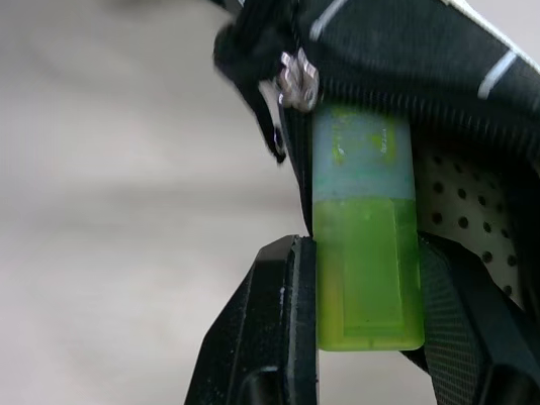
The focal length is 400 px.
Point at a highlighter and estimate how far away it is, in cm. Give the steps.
Pixel: (364, 256)
Edge pixels: (360, 109), (371, 350)
Span in the image = sqrt((371 - 360)**2 + (350 - 109)**2) = 241 px
Actual span ~ 5.4 cm
Depth = focal length * actual span / span in the image = 400 * 5.4 / 241 = 9.0 cm
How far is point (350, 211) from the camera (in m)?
0.089
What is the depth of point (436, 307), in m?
0.081
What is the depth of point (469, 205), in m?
0.116
